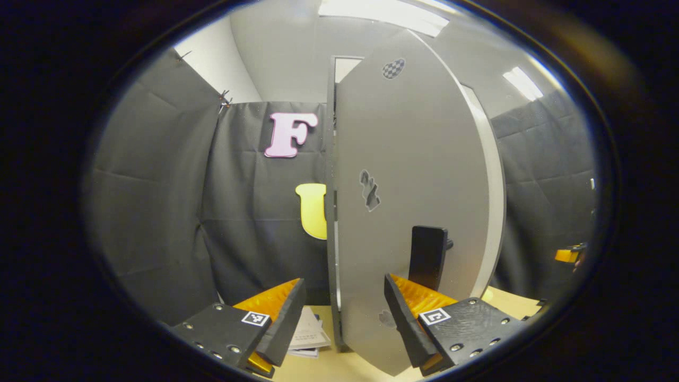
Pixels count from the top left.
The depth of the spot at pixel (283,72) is 1663 millimetres.
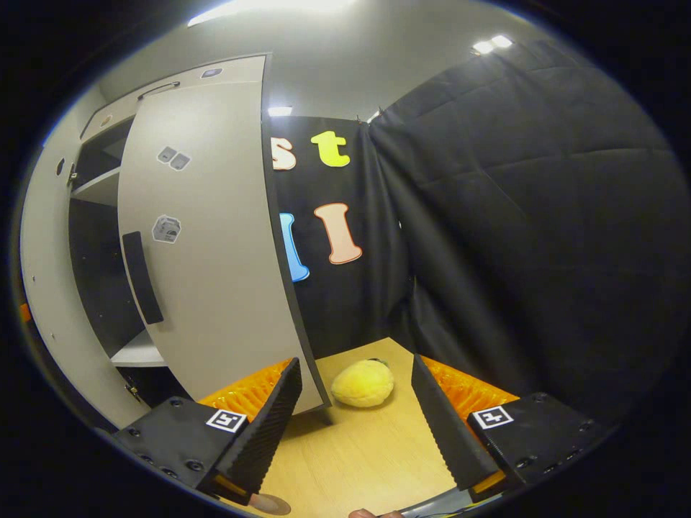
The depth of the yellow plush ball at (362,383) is 532 millimetres.
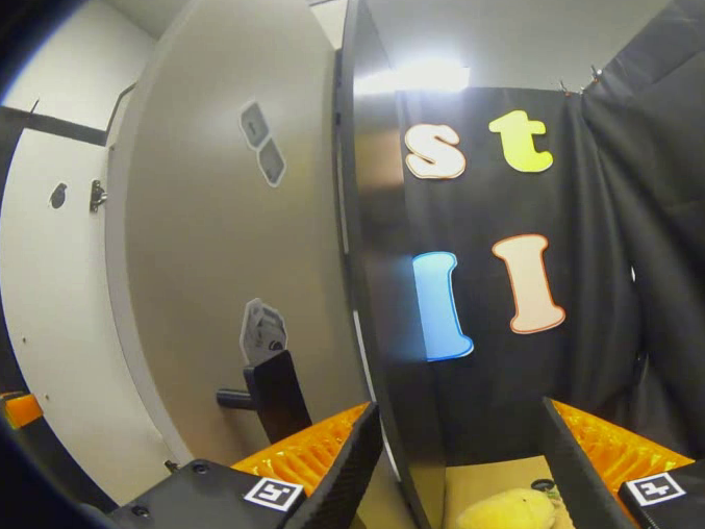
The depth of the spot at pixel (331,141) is 313 millimetres.
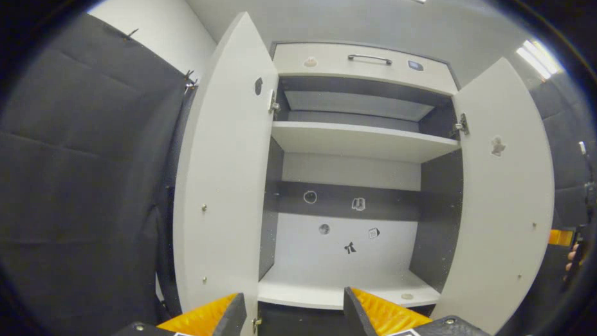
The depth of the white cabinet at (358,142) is 545 millimetres.
